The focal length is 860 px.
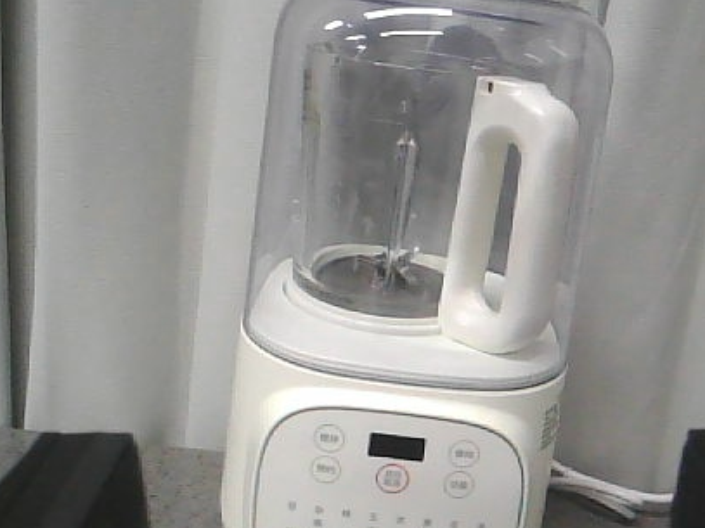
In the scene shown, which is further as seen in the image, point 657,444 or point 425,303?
point 657,444

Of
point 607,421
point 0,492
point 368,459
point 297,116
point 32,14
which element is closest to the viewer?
point 0,492

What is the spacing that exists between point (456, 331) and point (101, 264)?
0.958 feet

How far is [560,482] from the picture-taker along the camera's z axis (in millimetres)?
662

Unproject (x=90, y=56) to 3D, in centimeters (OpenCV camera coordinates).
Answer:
(-17.7, -14.2, 60.0)

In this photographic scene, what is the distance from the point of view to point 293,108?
49.5 cm

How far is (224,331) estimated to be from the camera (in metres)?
0.656

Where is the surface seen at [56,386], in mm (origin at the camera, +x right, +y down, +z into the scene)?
(-227, 95, 683)

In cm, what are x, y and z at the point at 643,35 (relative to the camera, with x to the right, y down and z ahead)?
(20.0, -15.7, 58.0)

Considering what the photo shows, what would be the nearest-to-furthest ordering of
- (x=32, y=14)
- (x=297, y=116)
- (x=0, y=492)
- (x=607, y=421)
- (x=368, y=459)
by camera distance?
(x=0, y=492), (x=368, y=459), (x=297, y=116), (x=32, y=14), (x=607, y=421)

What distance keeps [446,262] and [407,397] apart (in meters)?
0.093

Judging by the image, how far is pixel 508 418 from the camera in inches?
18.22

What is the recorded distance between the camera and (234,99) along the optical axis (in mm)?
605

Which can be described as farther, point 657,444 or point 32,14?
point 657,444

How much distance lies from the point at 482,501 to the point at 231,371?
26.0cm

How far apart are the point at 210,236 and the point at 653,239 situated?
1.082 ft

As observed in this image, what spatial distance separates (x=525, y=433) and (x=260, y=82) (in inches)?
11.79

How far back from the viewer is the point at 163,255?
2.160ft

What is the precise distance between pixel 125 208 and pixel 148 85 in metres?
0.091

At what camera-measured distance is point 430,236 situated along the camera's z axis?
50.8 centimetres

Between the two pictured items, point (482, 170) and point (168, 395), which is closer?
point (482, 170)

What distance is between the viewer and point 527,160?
17.72 inches

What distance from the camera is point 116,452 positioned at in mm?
102
